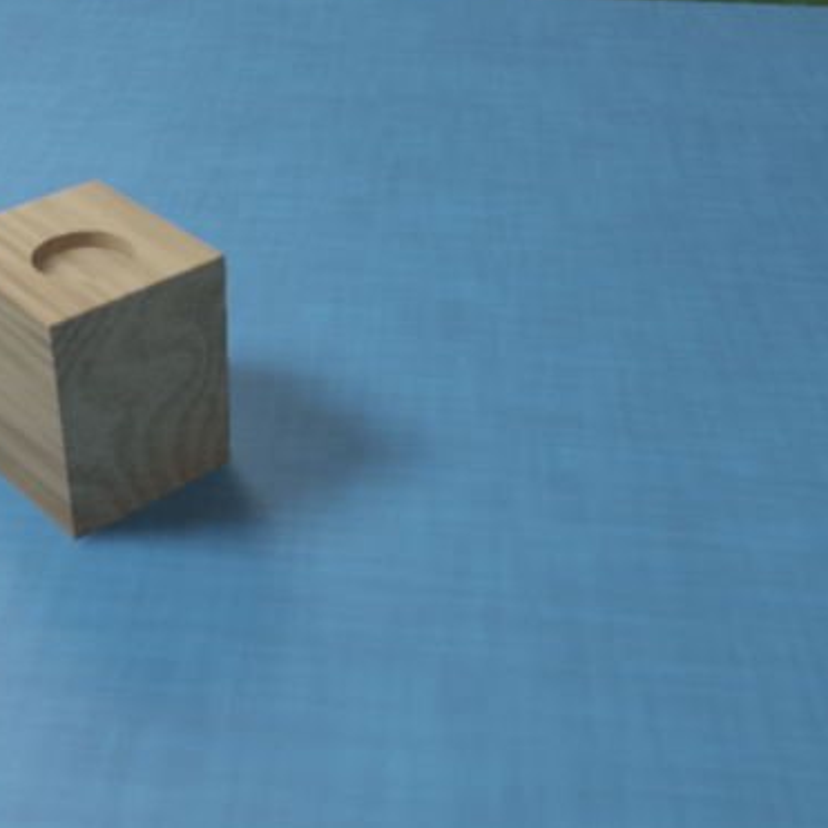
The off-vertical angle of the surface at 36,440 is 0 degrees.
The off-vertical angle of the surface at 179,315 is 0 degrees.
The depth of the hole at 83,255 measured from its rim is 0.006 m.
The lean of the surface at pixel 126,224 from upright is 89 degrees.
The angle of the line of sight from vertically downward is 54 degrees.
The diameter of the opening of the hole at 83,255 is 0.030 m.
